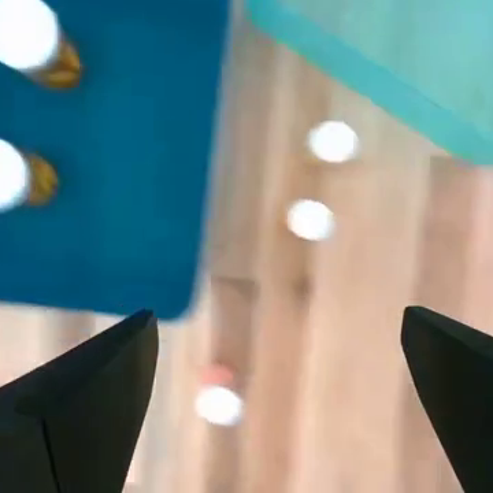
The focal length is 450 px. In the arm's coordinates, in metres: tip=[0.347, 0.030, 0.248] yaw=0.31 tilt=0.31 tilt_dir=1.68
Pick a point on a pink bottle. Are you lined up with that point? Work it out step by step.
Pink bottle: pixel (221, 403)
Going straight down, the gripper lands at: (229, 260)
Gap right in the picture ≈ -0.009 m
Gap up in the picture ≈ -0.103 m
Picture right, in the arm's axes = (cos(yaw), sin(yaw)) = (cos(0.31), sin(0.31)) = (0.952, 0.305)
Picture up, in the arm's axes = (-sin(yaw), cos(yaw)) = (-0.305, 0.952)
Move = gap right × picture right + gap up × picture up = -0.009 × (0.952, 0.305) + (-0.103) × (-0.305, 0.952) = (0.023, -0.101) m
New position = tip + move = (0.347, 0.030) + (0.023, -0.101) = (0.370, -0.071) m
Distance to move = √(0.023² + (-0.101)²) = 0.104 m
Lined up (within 0.02 m)? 0.104 ≥ 0.02, so no
